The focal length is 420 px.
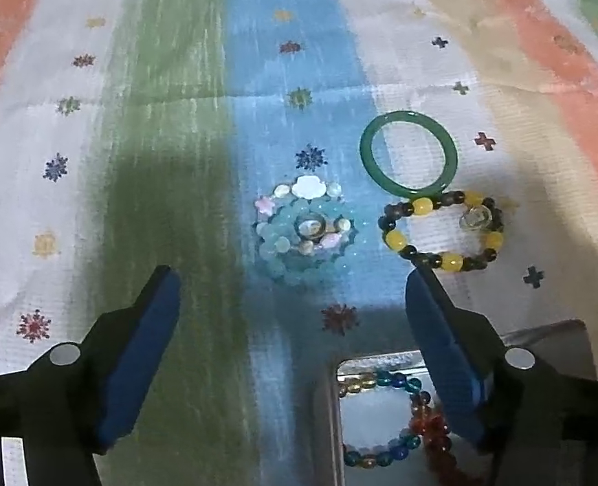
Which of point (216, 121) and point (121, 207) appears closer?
point (121, 207)

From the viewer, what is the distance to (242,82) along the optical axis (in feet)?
1.051

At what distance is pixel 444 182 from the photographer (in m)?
0.293

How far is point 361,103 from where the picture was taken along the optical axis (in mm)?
318

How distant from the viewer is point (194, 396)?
21.8 centimetres

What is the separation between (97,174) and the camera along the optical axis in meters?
0.269

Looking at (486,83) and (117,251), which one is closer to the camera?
(117,251)

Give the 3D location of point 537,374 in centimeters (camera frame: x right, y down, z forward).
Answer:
(4.8, 2.9, 7.4)

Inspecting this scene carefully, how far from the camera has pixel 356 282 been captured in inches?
10.25

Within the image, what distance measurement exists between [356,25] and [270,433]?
347mm

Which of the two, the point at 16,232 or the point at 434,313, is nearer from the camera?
the point at 434,313

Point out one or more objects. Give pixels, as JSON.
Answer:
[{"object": "multicoloured bead bracelet", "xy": [388, 423]}, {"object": "green bangle", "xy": [409, 155]}, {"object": "light blue bead bracelet", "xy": [304, 234]}]

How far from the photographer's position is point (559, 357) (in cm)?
20.0

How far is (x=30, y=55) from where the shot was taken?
310 millimetres

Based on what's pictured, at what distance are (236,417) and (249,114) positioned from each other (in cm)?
21.3

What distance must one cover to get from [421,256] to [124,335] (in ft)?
0.709

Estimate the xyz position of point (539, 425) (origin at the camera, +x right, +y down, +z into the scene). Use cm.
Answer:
(4.2, 3.4, 6.2)

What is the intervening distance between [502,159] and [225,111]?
223mm
